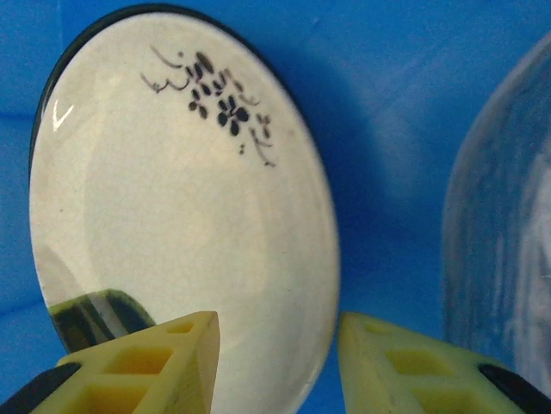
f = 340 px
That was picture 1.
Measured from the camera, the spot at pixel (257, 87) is 4.0 inches away.
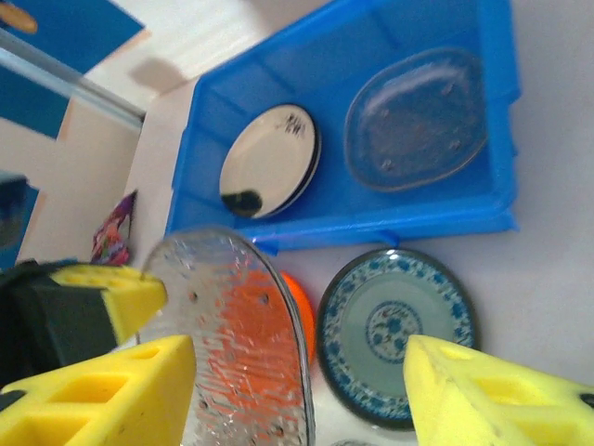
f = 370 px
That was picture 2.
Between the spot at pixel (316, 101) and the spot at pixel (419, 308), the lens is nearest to the spot at pixel (419, 308).
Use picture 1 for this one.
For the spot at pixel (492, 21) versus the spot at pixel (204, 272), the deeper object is the spot at pixel (204, 272).
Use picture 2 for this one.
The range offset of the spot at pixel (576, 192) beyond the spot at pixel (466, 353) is 7.6 inches.
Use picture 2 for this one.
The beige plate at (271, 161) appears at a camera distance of 18.2 inches.
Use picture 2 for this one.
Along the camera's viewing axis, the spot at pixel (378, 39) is 15.2 inches out.
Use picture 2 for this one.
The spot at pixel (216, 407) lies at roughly 7.9 inches from the camera.
